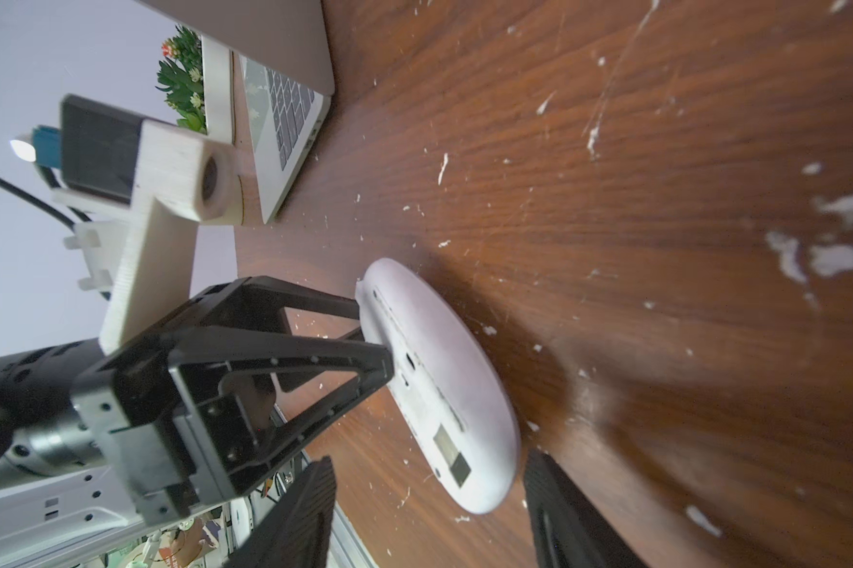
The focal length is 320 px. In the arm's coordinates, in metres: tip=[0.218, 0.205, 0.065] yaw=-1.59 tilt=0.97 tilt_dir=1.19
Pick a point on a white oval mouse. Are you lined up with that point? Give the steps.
White oval mouse: at (447, 390)
Where the gripper would land if lowered vertically: (476, 447)
Error right in the image ≈ -0.015 m
Error up in the image ≈ 0.013 m
Image right, in the arm's axes = (cos(yaw), sin(yaw)) = (cos(-1.59), sin(-1.59)) = (-0.019, -1.000)
Image up, in the arm's axes = (-sin(yaw), cos(yaw)) = (1.000, -0.019)
Move = error right × image right + error up × image up = -0.015 × (-0.019, -1.000) + 0.013 × (1.000, -0.019) = (0.013, 0.015) m
Target = tip + move = (0.218, 0.205) + (0.013, 0.015) = (0.231, 0.220) m
Length of the move = √(0.013² + 0.015²) = 0.01985 m
Lined up (within 0.02 m)? 0.01985 < 0.02, so yes
